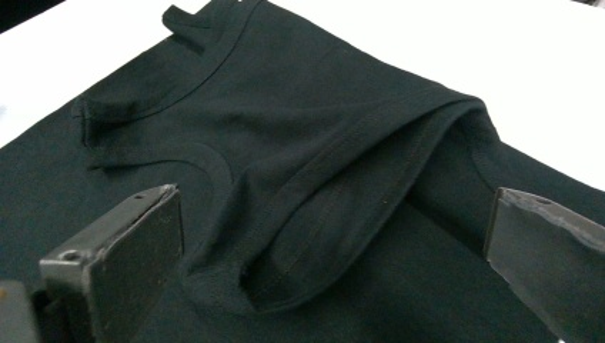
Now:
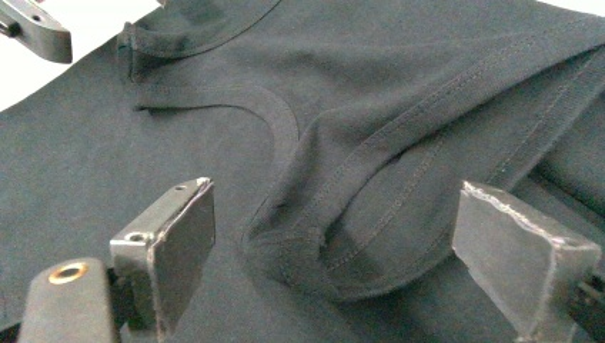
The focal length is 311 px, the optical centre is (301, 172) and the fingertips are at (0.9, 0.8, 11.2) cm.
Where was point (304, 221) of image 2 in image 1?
[234, 255]
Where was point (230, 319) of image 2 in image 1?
out of view
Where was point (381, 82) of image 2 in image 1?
[294, 137]
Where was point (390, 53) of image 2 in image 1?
[299, 114]
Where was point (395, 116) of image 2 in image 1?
[304, 165]
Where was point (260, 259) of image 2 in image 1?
[195, 291]
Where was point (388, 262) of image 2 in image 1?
[304, 282]
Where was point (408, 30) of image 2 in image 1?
[315, 94]
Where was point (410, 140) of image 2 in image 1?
[318, 183]
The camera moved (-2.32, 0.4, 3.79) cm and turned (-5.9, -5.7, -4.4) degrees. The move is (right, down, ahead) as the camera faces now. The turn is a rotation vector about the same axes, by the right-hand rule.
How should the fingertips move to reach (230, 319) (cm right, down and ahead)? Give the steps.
Match in image 1: out of view, so can't triangulate
Depth by eye ≈ 13.8 cm
Right of the camera = (x - centre x) × depth / focal length = (230 - 301) × 13.8 / 311 = -3.2 cm
Down from the camera = (y - centre y) × depth / focal length = (319 - 172) × 13.8 / 311 = 6.5 cm
From the fingertips = (right, down, depth) - fingertips = (-3.2, 6.5, 13.8) - (0.9, 0.8, 11.2) = (-4.1, 5.7, 2.6) cm
Between the fingers? no
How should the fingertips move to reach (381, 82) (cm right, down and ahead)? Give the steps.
Match in image 1: (294, 137)
Lens distortion: small
Corrected for the turn = (294, 137) rotated by (5.9, 5.7, 4.4) degrees = (329, 105)
Parallax in x = 329 - 381 = -52 px
Pixels from centre = 329 - 301 = 28 px
Depth = (focal length × move right - pixels from centre × move ahead) / parallax = (311 × (-2.32) - 28 × 3.79) / (-52) = (-721.52 - 106.12) / (-52) = -827.64 / (-52) = 15.9 cm
Right of the camera = (x - centre x) × depth / focal length = (381 - 301) × 15.9 / 311 = 4.1 cm
Down from the camera = (y - centre y) × depth / focal length = (82 - 172) × 15.9 / 311 = -4.6 cm
From the fingertips = (right, down, depth) - fingertips = (4.1, -4.6, 15.9) - (0.9, 0.8, 11.2) = (3.2, -5.4, 4.7) cm
Between the fingers? no
